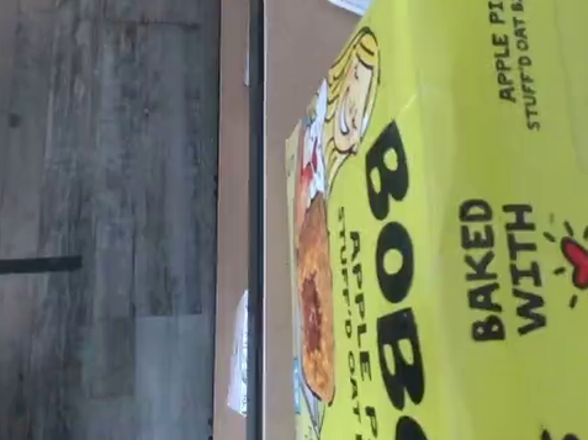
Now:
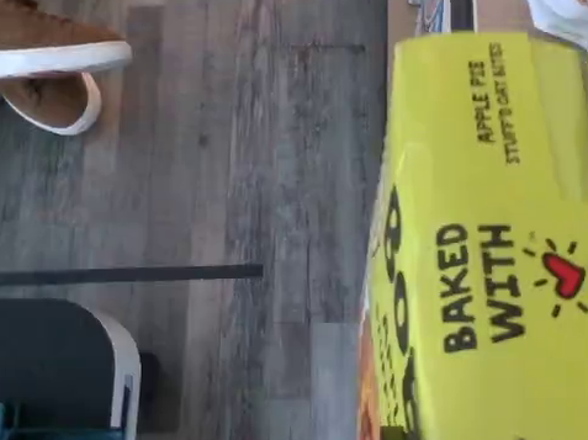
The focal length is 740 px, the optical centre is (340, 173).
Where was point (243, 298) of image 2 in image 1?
[59, 293]
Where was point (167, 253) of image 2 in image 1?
out of view
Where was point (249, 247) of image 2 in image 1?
[67, 237]
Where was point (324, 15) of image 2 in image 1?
out of view
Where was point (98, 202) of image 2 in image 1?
out of view
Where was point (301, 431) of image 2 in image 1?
[122, 432]
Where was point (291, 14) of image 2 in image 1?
out of view
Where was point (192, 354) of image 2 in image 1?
[0, 355]
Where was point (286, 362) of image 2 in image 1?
[107, 360]
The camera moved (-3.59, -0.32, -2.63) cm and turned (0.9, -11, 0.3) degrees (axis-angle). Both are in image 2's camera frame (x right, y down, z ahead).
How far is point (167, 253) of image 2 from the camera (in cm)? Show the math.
Match in image 1: out of view, so can't triangulate
Depth by eye ≈ 105.5 cm
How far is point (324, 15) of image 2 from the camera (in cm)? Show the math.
Match in image 1: out of view, so can't triangulate
Depth by eye ≈ 117.3 cm
